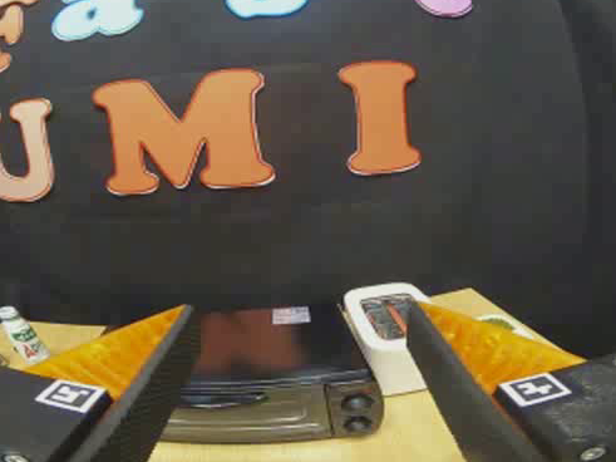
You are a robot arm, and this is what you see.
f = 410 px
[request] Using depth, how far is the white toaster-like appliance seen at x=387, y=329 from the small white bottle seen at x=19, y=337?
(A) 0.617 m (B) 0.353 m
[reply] A
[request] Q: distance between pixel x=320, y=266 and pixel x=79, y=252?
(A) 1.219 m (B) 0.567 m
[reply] B
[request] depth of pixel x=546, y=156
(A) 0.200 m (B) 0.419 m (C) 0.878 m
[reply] C
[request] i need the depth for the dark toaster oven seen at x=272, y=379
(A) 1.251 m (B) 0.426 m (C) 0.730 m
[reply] B
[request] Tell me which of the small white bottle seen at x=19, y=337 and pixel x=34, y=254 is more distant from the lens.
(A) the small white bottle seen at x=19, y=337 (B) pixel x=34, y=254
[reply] B
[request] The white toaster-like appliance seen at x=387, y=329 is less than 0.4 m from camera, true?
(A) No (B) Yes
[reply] A
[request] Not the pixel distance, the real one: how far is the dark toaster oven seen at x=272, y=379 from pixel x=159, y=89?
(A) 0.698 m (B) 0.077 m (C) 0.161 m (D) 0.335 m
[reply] A
